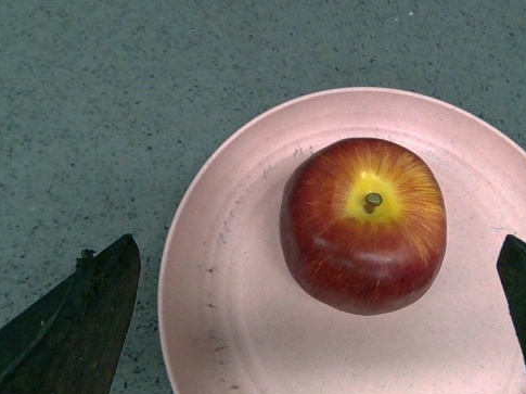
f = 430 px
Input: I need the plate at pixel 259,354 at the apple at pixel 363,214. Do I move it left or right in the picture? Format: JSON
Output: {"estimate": "right"}
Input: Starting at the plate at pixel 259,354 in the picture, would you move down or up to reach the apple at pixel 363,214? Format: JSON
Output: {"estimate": "up"}
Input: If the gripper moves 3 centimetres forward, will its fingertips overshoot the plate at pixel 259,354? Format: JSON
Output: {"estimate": false}
